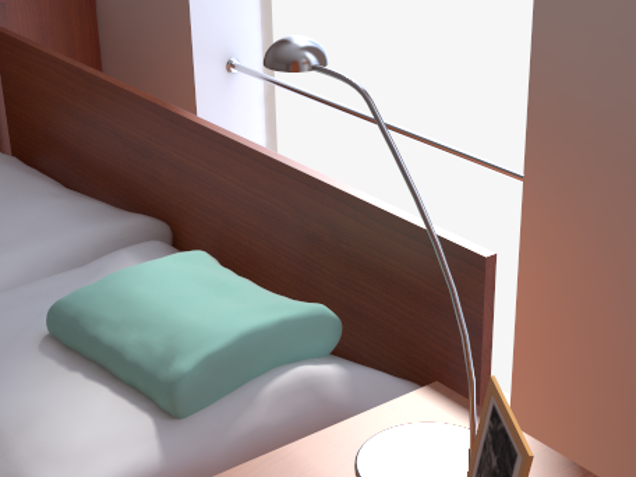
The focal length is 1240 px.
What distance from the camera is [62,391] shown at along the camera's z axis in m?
1.54

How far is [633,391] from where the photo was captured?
1687mm

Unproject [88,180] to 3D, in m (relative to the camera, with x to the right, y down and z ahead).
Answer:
(-0.43, -0.11, 2.36)

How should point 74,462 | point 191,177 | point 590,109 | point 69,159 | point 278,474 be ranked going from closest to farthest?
1. point 278,474
2. point 74,462
3. point 590,109
4. point 191,177
5. point 69,159

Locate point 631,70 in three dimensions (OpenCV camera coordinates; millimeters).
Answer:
(392, -210, 1553)

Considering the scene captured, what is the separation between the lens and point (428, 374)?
1.63 metres

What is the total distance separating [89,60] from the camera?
2.73 meters

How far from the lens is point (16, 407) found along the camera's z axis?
1.51 metres

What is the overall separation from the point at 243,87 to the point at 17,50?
446 millimetres

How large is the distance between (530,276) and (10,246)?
82 centimetres

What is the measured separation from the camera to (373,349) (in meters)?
1.73

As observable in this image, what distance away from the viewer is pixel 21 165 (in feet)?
7.79

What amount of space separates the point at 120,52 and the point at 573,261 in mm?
1296

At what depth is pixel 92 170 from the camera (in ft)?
7.64

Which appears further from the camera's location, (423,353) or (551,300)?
(551,300)

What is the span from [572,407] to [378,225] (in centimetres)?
43

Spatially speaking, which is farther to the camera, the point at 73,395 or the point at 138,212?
the point at 138,212

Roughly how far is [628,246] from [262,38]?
3.61 ft

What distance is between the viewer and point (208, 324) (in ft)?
5.00

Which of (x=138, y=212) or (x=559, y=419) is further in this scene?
(x=138, y=212)

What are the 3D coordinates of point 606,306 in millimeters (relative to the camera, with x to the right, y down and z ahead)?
(396, 93, 1690)

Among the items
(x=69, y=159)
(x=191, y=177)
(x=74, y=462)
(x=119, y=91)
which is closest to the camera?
(x=74, y=462)

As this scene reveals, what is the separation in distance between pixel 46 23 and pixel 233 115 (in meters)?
0.46
